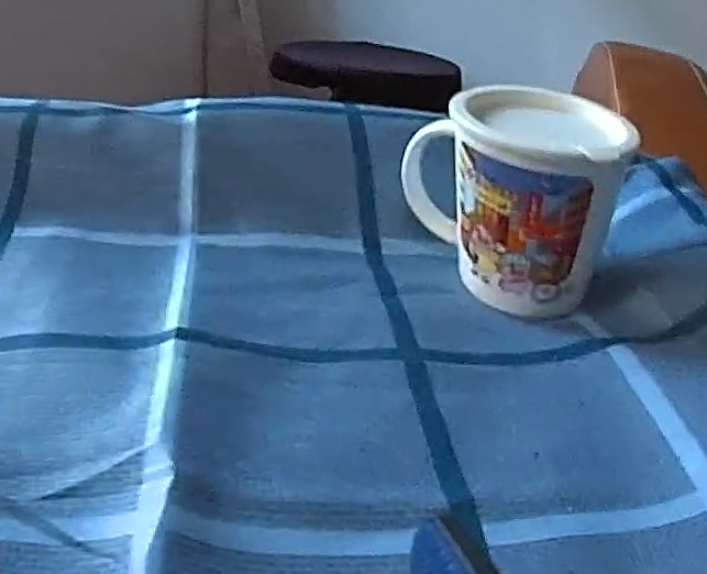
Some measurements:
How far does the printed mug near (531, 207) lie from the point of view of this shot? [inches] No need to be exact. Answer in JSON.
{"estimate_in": 12}
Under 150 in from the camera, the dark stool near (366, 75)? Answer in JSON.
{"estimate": true}
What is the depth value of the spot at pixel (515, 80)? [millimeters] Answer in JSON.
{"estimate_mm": 2376}
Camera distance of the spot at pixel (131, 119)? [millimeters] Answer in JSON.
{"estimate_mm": 401}
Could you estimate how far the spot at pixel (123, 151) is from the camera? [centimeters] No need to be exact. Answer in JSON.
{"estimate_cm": 39}
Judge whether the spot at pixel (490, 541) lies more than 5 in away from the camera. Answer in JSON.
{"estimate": true}
